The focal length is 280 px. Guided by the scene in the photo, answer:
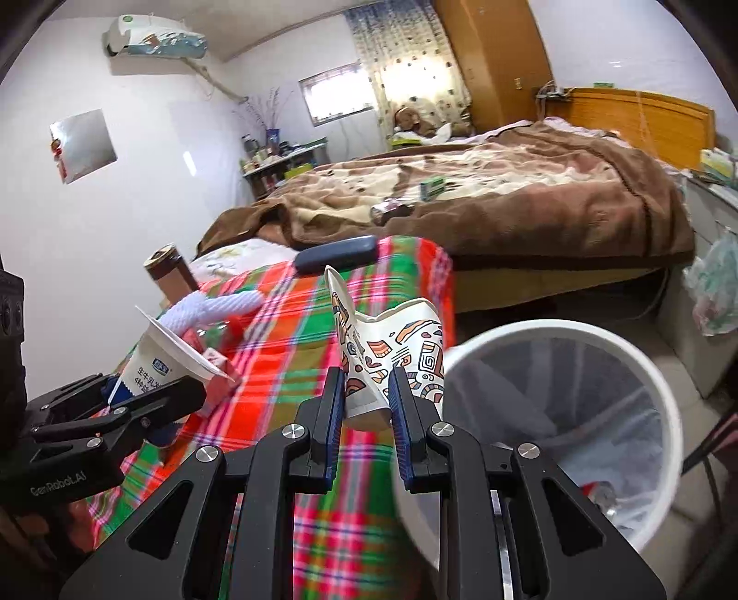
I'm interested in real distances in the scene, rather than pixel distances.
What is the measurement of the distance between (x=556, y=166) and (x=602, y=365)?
3.135 ft

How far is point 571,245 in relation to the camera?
52.0 centimetres

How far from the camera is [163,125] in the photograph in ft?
4.151

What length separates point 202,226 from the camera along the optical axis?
1689 millimetres

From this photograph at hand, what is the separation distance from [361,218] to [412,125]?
189.8 cm

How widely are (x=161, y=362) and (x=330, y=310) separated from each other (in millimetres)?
238

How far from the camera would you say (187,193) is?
61.39 inches

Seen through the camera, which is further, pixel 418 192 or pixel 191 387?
pixel 418 192

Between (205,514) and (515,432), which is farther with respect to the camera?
(515,432)

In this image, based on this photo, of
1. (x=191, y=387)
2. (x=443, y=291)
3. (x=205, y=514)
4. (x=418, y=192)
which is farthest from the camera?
(x=418, y=192)

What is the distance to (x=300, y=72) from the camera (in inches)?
76.73

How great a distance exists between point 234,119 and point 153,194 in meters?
1.353

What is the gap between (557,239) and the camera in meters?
0.525

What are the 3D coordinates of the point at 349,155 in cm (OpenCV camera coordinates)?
(-10.9, -144.2, 245.1)

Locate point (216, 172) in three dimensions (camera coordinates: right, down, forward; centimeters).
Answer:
(-114.2, -105.6, 184.8)

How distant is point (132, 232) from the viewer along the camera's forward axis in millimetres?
1135

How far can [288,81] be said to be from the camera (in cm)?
199.7

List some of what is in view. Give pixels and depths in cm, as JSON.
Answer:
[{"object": "white trash bin", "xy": [576, 333], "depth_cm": 20.7}, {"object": "yogurt cup", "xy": [157, 360], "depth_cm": 12.7}, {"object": "crushed patterned paper cup", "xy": [391, 351], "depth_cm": 13.4}]
